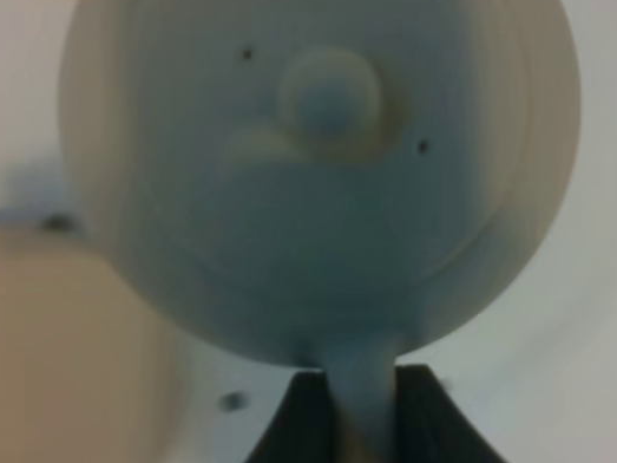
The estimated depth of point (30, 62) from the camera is 8.2 inches.
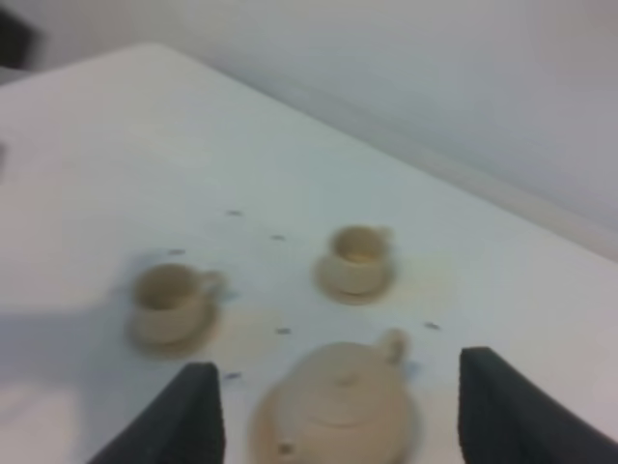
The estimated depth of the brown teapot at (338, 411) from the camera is 13.8 inches.
